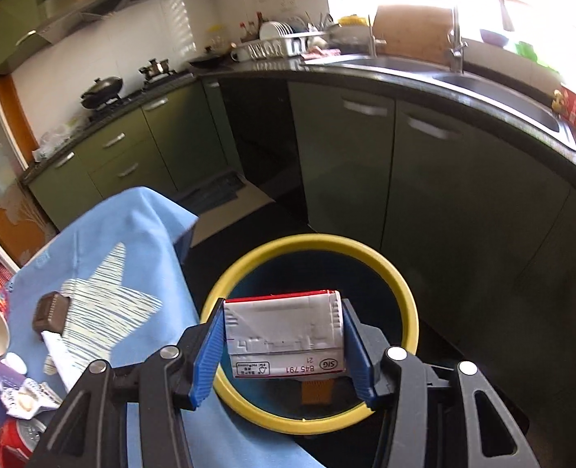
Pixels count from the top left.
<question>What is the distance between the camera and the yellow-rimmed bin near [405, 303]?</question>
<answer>23.6 centimeters.</answer>
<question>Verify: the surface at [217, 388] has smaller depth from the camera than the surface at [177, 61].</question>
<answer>Yes.</answer>
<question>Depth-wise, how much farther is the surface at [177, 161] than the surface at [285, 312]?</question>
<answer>135.6 centimeters.</answer>
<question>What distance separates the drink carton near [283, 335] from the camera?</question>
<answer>10.1 centimeters.</answer>
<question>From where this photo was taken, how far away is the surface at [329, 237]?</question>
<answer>31.7 centimeters.</answer>
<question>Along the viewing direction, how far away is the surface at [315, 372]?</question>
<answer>9.5 centimeters.</answer>
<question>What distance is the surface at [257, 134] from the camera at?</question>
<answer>107.6 centimeters.</answer>
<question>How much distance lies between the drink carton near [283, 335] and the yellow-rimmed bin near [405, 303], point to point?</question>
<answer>18.7 centimeters.</answer>
